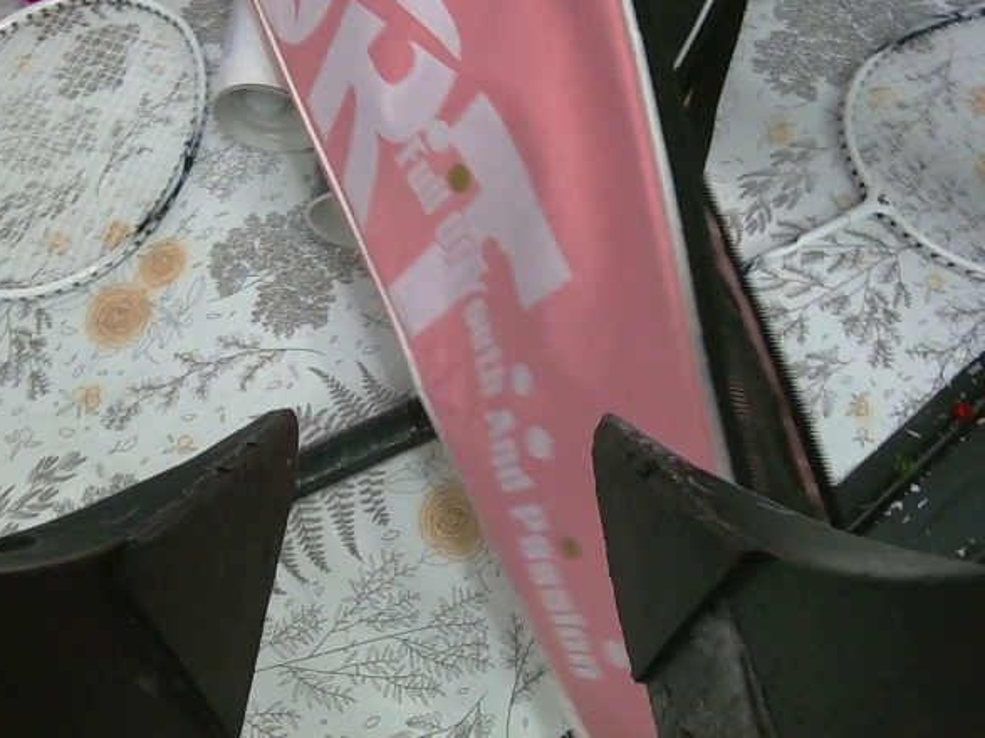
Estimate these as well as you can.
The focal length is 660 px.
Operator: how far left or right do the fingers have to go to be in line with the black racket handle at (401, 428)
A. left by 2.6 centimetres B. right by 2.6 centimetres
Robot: A. left by 2.6 centimetres
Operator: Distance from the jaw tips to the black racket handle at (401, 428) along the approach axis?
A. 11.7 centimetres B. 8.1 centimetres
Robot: A. 11.7 centimetres
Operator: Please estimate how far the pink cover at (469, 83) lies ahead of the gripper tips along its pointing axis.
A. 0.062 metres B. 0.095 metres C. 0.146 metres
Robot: C. 0.146 metres
